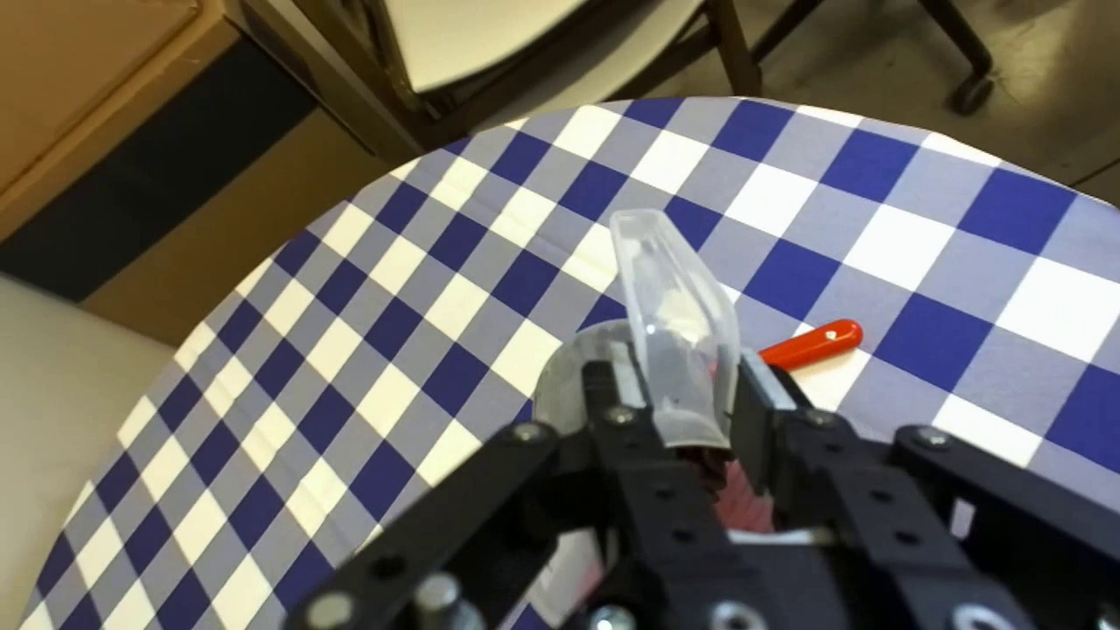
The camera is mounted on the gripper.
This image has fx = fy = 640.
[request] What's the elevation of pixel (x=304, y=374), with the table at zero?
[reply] Around 0.0 in.
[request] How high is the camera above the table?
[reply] Around 14.9 in.
